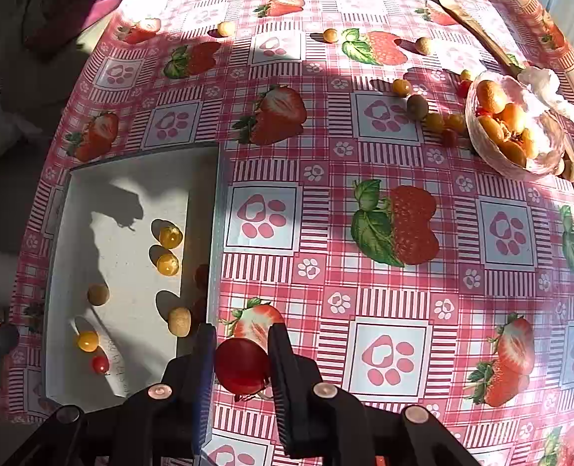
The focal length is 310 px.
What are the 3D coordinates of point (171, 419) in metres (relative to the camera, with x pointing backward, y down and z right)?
(-0.063, 0.048, -0.028)

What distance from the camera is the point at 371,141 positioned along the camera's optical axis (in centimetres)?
30.1

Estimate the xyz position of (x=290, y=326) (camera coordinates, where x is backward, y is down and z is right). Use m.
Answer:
(-0.261, 0.081, 0.004)

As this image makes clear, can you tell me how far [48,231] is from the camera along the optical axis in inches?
12.08

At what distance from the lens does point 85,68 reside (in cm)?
34.0

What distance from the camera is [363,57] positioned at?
33.6cm

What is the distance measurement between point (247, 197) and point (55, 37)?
97.2 cm

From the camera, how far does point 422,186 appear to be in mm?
280

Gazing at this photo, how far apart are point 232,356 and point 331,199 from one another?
0.205 meters

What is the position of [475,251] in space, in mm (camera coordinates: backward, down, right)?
(-254, 14, 183)

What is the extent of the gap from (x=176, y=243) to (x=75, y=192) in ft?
0.577

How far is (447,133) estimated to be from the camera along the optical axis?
0.276 meters

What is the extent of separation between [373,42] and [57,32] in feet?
3.142

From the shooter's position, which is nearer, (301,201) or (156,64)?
(301,201)

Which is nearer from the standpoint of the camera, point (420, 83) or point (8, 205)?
point (420, 83)

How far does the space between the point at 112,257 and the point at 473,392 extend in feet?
1.309

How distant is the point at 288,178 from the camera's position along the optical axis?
0.989 feet

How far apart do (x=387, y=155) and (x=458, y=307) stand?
16.1cm

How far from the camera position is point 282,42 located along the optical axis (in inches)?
14.15

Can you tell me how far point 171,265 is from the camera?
0.271m

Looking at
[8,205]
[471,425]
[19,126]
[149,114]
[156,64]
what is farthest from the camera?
[8,205]

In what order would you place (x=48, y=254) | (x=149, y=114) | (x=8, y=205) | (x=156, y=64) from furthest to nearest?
1. (x=8, y=205)
2. (x=156, y=64)
3. (x=149, y=114)
4. (x=48, y=254)

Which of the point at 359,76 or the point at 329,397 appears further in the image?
the point at 359,76
